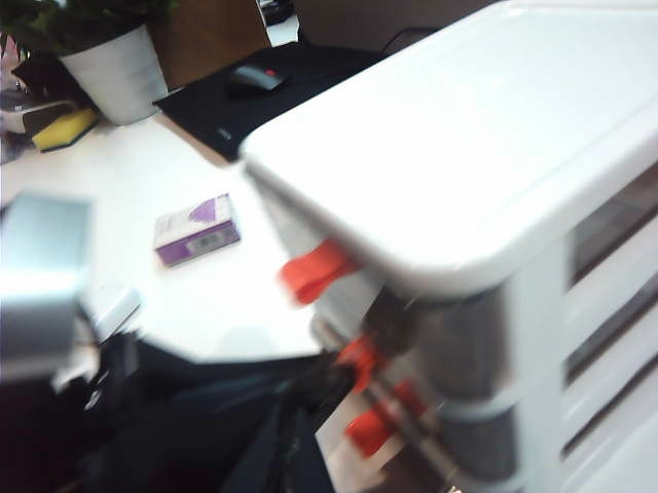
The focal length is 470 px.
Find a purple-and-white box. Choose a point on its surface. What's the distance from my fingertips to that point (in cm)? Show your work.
Where the fingertips would meet: at (291, 426), depth ~ 9.6 cm
Purple-and-white box: at (202, 228), depth ~ 42.1 cm
Forward = object depth - fingertip depth = 42.1 - 9.6 = 32.5 cm
Right of the fingertips ~ -11.1 cm
Down from the fingertips ~ -5.2 cm
Distance = sqrt(forward**2 + right**2 + down**2) = sqrt(32.5**2 + (-11.1)**2 + (-5.2)**2) = 34.7 cm
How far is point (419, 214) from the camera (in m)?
0.121
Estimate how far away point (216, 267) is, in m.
0.415
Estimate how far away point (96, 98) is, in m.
0.838
